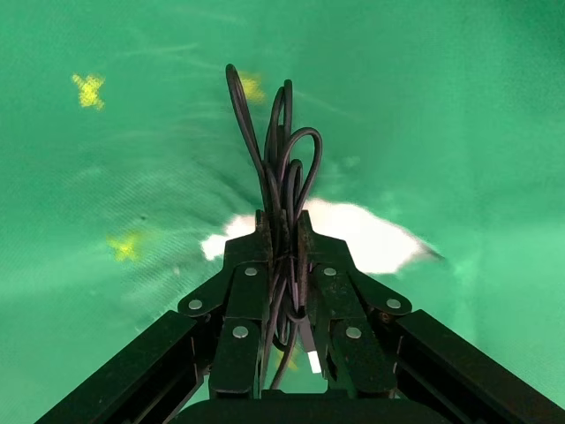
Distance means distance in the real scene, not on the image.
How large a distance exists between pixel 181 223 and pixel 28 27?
102 mm

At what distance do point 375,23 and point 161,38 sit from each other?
0.305 ft

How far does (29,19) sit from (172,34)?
5.9 cm

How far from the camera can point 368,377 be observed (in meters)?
0.076

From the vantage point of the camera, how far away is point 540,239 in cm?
19.3

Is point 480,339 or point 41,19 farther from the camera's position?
point 480,339

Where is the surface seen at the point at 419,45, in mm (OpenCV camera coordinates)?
(60, -74, 175)

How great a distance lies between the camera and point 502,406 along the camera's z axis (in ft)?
0.238

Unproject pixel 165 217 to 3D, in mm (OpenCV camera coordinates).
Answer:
(-52, 3, 168)

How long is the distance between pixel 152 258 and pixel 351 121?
108 mm

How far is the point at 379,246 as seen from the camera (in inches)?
7.18

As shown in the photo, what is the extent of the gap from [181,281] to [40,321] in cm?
6.6

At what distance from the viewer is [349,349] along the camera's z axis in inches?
3.26

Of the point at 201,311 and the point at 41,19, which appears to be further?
the point at 41,19

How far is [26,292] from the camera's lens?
16.3 cm

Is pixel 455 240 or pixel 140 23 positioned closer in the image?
pixel 140 23

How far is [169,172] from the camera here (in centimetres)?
16.6

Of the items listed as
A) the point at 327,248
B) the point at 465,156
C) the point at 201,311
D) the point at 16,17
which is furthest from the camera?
the point at 465,156

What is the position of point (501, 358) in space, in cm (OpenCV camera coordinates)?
(10.9, 7.3, 19.8)

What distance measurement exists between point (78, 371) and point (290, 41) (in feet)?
0.579

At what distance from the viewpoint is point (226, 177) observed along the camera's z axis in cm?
17.0

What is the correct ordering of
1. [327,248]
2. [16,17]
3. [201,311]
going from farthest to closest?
[16,17]
[327,248]
[201,311]

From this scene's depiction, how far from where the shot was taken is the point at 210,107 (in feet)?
0.543
